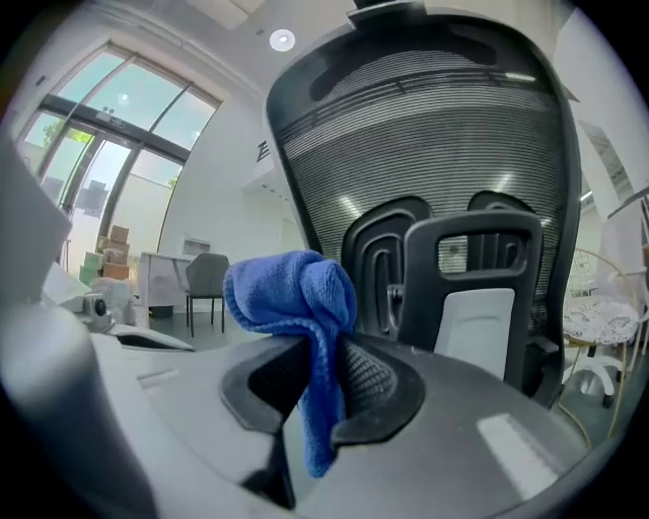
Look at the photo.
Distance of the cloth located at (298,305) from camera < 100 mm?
Yep
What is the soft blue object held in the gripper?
A towel or cloth
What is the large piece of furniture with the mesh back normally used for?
Sitting on
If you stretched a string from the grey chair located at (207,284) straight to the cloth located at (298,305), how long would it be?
Roughly 1602 mm in a straight line.
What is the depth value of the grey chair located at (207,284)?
I'd estimate 1213 mm.
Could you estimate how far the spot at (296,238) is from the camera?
4329 mm from the camera.
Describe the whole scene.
A gripper holds a blue cloth in front of a dark mesh-backed office chair. Behind it is a bright room with white walls, tall dark-framed windows, another chair and a stack of boxes. The view is rounded and distorted, with black corners.
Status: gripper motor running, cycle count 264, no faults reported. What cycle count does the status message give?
The cycle count is 264.
